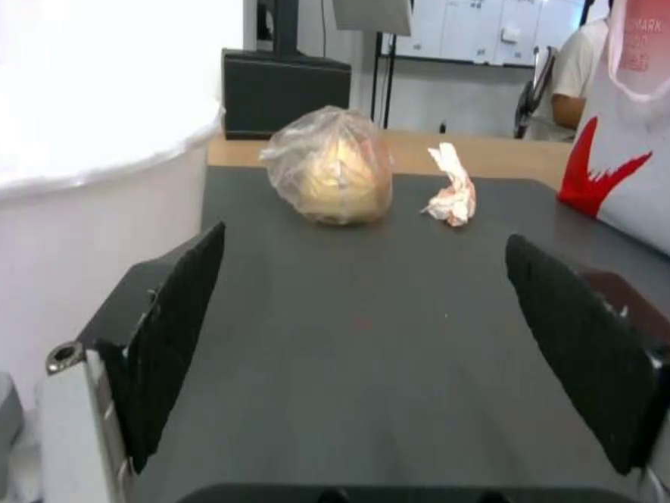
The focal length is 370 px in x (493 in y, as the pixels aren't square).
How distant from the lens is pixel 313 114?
348 millimetres

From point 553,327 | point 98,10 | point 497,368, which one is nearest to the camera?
point 553,327

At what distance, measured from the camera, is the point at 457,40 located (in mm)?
2688

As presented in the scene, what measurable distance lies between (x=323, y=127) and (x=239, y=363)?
193 mm

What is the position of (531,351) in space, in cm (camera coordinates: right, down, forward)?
(12.4, 4.7, 23.0)

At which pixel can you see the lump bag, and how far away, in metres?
(328, 167), 0.321 metres

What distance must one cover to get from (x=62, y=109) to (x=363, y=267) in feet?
0.801

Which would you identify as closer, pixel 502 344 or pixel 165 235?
pixel 165 235

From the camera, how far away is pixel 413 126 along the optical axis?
3021mm

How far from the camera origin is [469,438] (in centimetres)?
17.6

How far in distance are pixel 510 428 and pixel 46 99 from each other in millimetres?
346

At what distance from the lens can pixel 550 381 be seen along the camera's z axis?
0.210 meters

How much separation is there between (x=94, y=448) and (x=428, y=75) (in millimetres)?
3144

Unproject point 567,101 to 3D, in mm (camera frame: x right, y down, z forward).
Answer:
(1143, -552, 1782)

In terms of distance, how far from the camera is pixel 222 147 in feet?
1.752

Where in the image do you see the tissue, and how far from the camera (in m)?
(451, 196), 0.376 m

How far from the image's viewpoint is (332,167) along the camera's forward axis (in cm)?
32.0

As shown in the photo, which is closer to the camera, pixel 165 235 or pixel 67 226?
pixel 67 226

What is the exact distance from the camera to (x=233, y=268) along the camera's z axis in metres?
0.278
